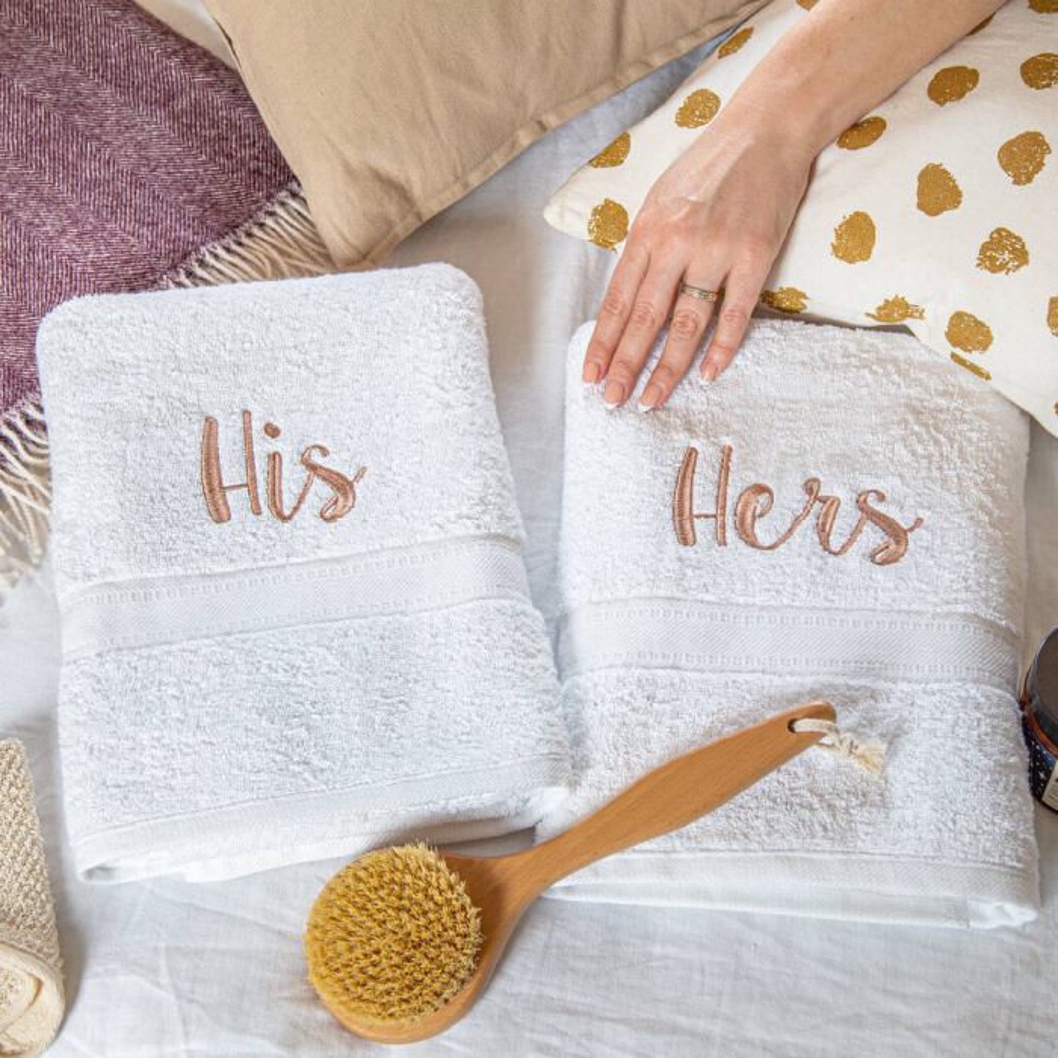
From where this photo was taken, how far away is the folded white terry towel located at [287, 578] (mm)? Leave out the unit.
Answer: 973
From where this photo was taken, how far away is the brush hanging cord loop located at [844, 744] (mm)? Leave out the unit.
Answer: 941
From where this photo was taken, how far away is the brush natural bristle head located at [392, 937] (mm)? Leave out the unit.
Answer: 896
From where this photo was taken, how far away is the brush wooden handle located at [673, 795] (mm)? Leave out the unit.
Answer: 925
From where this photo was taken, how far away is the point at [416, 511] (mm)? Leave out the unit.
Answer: 986
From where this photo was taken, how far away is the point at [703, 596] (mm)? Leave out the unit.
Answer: 980
